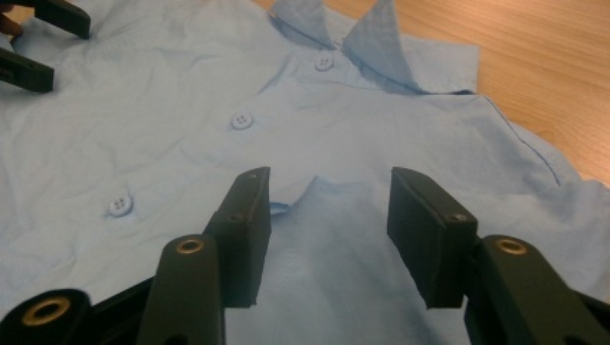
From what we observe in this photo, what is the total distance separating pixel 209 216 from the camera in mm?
146

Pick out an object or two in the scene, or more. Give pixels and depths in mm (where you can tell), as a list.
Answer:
- collar (346,29)
- shirt (179,144): 177 mm

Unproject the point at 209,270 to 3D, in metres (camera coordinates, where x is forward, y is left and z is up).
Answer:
(0.060, 0.018, -0.019)

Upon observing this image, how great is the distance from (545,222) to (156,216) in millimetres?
168

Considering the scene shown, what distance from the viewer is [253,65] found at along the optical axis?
0.692ft

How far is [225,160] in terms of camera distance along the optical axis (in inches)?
6.50

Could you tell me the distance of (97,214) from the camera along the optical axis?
0.154 m

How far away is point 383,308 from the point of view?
0.373 ft

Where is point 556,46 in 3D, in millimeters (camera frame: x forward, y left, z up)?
(197, -159, 80)

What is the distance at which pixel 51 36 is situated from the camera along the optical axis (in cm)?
28.4

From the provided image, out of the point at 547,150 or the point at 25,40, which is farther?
the point at 25,40

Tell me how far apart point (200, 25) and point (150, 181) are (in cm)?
14.7

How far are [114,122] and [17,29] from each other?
0.195 m

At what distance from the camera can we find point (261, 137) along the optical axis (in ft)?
0.561

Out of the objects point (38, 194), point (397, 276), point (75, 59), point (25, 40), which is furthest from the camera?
point (25, 40)

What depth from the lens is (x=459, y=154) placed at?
146 millimetres

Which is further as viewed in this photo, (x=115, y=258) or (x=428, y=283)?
(x=115, y=258)

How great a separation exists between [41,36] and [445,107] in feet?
1.149
